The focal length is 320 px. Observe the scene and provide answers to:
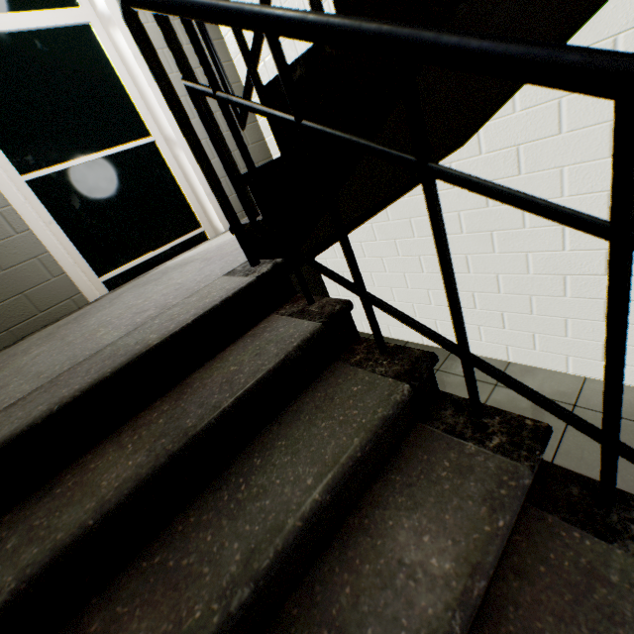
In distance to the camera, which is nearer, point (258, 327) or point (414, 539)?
point (414, 539)

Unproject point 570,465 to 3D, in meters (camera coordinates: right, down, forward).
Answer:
(1.49, 0.87, 1.87)

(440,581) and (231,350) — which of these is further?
(231,350)

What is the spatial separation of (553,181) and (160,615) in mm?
2435

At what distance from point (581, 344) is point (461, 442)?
1.91 metres

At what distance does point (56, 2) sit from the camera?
2.23 metres

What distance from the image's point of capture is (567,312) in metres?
2.14

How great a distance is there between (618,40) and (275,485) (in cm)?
221

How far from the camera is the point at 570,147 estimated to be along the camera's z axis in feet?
5.43

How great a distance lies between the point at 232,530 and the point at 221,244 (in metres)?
1.99

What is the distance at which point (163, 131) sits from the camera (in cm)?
267

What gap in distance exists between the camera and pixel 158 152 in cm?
274

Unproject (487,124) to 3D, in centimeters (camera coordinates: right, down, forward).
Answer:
(99, -112, 184)

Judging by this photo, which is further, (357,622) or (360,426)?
(360,426)

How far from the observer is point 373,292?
11.1ft

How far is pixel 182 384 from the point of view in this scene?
1102 mm

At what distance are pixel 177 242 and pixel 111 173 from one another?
698mm

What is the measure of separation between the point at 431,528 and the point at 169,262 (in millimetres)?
2574

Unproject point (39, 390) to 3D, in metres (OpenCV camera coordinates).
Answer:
(-0.94, 0.25, 1.07)

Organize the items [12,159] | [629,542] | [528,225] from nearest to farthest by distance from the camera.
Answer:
1. [629,542]
2. [528,225]
3. [12,159]

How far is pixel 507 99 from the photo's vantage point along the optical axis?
5.39ft

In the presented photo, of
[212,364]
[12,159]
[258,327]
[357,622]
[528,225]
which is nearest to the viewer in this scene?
[357,622]

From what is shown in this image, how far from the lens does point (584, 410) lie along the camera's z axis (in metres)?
2.10
